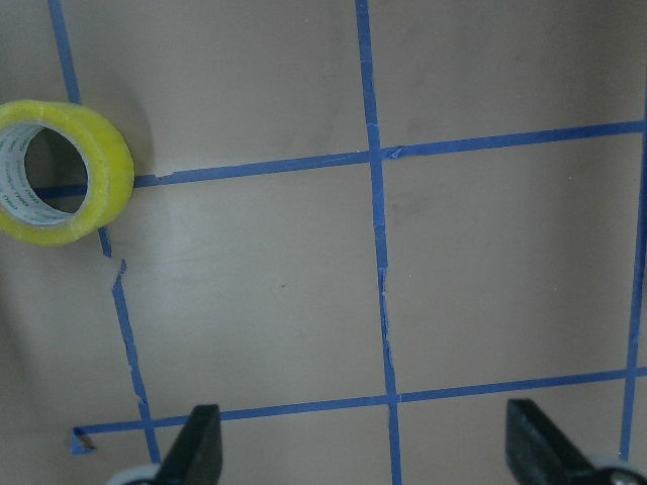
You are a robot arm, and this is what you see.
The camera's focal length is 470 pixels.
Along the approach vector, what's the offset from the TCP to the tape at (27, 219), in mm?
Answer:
219 millimeters.
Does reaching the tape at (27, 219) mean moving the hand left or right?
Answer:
Left.
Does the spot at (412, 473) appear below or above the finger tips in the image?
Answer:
Below.
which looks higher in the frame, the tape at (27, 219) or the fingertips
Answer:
The tape at (27, 219).
